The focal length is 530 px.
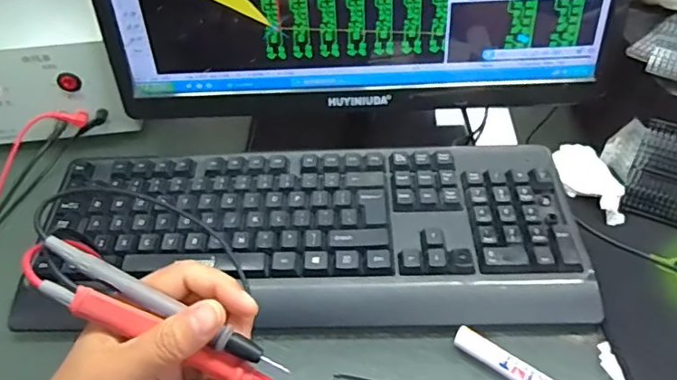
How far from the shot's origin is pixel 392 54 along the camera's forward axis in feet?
1.48

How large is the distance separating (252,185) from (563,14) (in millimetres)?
294

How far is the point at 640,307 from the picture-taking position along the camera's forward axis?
15.81 inches

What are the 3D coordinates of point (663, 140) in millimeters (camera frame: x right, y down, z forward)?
(257, -40, 425)

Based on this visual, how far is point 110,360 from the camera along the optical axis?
0.848 ft

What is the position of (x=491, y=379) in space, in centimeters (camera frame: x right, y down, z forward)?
(10.4, 12.8, 37.6)

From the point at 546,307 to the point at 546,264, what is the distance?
0.100ft

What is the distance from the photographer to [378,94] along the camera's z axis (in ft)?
1.54

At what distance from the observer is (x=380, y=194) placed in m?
0.44

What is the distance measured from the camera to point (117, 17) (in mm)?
431

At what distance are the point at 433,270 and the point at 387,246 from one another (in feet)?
0.12

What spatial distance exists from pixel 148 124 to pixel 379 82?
261mm

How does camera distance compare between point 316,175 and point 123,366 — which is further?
point 316,175

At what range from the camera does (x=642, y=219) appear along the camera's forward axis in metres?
0.46

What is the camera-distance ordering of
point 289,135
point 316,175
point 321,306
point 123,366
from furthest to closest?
point 289,135 → point 316,175 → point 321,306 → point 123,366

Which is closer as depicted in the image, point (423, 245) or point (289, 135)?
point (423, 245)

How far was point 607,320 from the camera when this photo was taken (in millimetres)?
398

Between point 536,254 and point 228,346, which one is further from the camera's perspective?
point 536,254

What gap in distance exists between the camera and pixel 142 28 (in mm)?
443

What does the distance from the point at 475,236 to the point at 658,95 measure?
0.18 metres

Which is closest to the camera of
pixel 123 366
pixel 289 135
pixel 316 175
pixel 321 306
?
pixel 123 366

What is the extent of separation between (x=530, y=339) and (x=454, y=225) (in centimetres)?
9.7

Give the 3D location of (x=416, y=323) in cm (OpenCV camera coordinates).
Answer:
(5.7, 9.7, 40.3)
